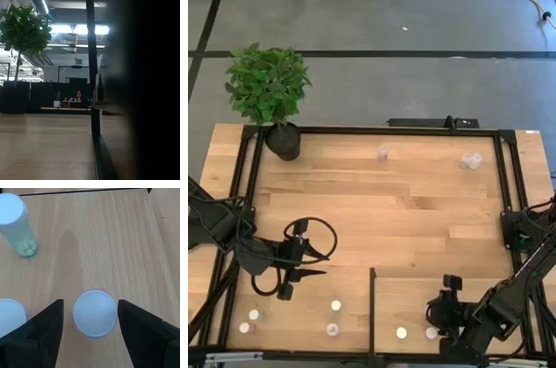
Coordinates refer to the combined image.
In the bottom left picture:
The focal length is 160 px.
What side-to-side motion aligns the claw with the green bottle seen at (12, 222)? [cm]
5.5 centimetres to the left.

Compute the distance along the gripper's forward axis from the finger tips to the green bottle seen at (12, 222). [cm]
2.0 centimetres.

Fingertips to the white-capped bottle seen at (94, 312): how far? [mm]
19 millimetres.

